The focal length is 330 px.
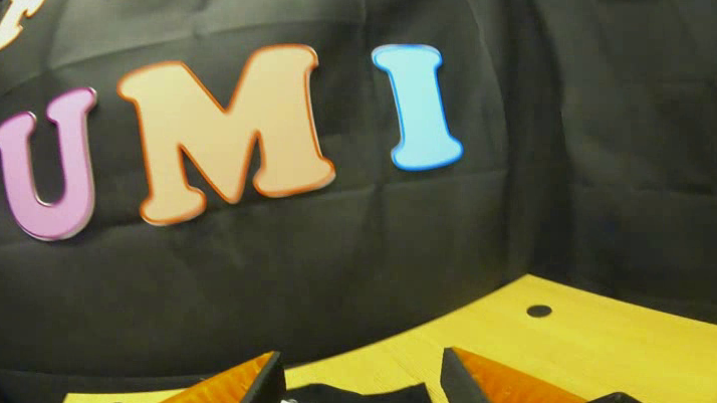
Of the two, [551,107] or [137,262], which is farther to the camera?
[551,107]

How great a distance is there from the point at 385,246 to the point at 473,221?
21.1 centimetres

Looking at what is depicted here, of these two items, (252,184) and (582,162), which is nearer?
(252,184)

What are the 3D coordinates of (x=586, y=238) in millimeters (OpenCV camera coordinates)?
(573, 100, 645)

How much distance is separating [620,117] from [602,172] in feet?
0.574

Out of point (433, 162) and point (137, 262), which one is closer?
point (137, 262)

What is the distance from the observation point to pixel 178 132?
44.2 centimetres

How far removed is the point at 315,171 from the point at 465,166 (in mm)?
313

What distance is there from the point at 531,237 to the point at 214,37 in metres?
0.850

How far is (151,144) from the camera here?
1.402 ft

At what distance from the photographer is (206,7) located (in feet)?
1.489

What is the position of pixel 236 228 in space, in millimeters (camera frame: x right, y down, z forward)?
(-197, 49, 486)

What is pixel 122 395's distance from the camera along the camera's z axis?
36.3 cm

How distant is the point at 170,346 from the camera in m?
0.437

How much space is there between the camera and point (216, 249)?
1.555ft

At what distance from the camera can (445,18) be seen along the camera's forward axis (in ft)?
2.021

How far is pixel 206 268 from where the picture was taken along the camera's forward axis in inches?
18.39
